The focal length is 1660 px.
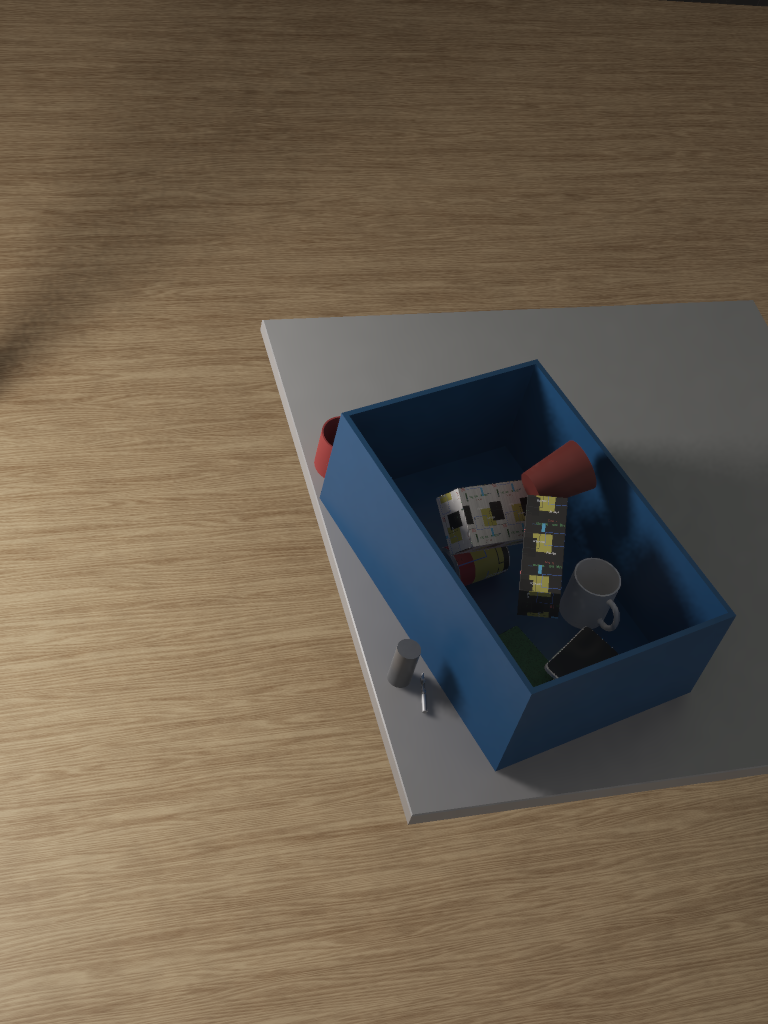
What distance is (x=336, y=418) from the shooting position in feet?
9.625

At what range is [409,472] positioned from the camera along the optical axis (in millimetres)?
2982

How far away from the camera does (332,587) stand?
382.1 cm

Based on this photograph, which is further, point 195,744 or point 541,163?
point 541,163

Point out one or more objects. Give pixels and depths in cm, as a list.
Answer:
- box (483,516): 273.5 cm

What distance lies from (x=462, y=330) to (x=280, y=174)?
1.661 meters

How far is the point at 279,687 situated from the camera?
142.31 inches

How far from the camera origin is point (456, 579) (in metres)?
2.568

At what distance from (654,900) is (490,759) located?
101.4cm

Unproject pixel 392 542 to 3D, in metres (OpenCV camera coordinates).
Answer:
(0.014, 0.050, 2.715)

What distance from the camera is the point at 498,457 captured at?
10.037 ft

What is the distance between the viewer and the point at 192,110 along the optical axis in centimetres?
485.6

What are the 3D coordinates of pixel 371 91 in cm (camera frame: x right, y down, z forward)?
(-3.8, -129.2, 509.0)

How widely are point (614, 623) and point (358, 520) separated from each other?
0.464 metres

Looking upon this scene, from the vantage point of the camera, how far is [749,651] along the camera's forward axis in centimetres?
288.1

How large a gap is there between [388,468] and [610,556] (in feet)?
1.376

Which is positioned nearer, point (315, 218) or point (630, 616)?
point (630, 616)
